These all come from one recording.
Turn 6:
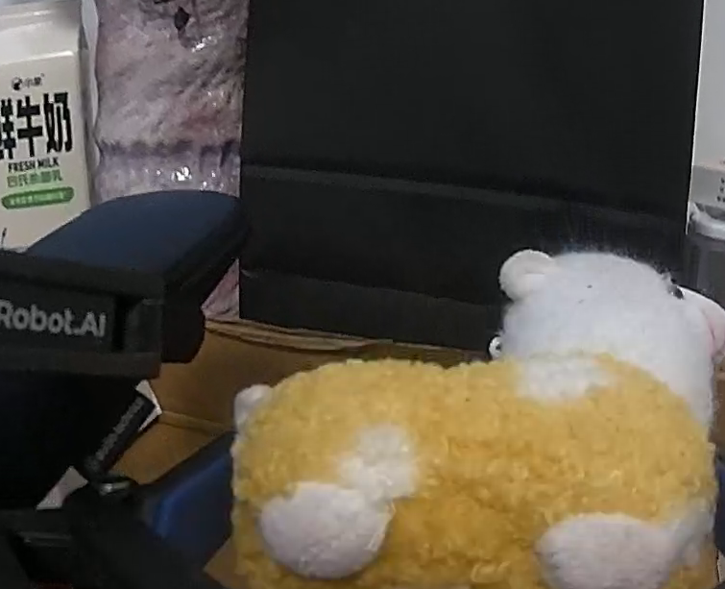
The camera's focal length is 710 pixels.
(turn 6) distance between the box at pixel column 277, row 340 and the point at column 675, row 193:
20.2 cm
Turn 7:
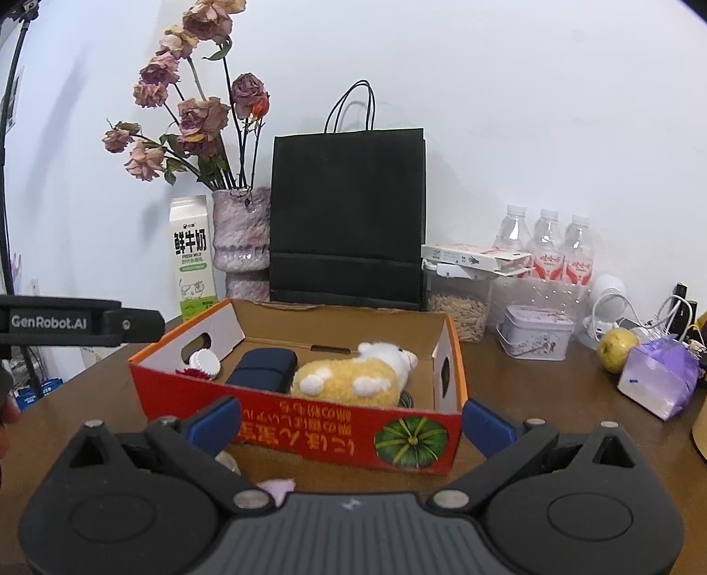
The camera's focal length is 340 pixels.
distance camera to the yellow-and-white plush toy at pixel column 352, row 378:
28.9 cm
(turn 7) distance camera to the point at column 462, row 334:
51.8 cm
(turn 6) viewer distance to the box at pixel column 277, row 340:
33.9 cm
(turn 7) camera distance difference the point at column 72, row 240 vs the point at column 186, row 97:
23.2 cm
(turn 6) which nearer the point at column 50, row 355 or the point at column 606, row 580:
the point at column 606, row 580
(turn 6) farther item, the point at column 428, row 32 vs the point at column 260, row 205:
the point at column 260, row 205
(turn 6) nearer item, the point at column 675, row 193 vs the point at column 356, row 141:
the point at column 675, row 193
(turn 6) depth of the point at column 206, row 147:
42.1 cm
